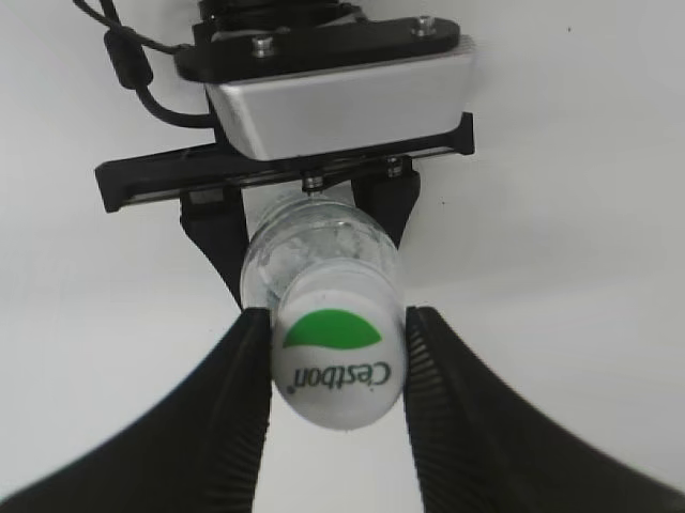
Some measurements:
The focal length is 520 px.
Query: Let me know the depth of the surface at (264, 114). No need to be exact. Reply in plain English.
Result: From where the picture was taken, the surface at (264, 114) is about 13 cm away.
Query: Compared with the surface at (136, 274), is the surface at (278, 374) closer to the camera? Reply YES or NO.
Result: YES
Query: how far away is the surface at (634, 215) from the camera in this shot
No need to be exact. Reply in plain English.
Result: The distance between the lens and the surface at (634, 215) is 30 cm.
